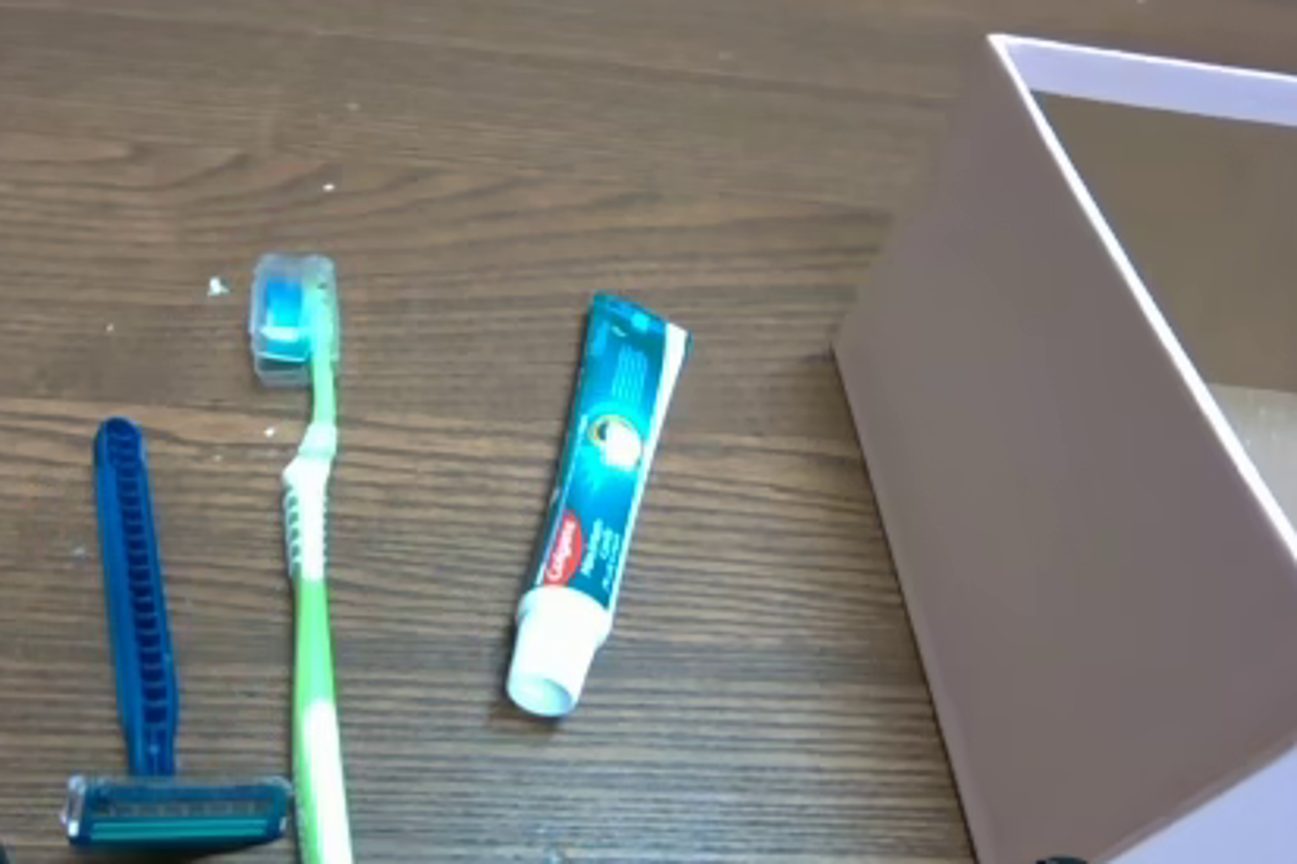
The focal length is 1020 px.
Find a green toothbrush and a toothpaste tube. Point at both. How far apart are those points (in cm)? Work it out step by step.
Green toothbrush: pixel (299, 350), depth ≈ 27.9 cm
Toothpaste tube: pixel (632, 356), depth ≈ 29.3 cm
Difference across the image ≈ 9.2 cm
Depth difference = 29.3 − 27.9 = 1.4 cm
Total distance = √(difference across the image² + depth difference²) = √(9.2² + 1.4²) = 9.3 cm
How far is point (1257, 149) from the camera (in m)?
0.27
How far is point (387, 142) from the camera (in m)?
0.36
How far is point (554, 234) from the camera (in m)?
0.34
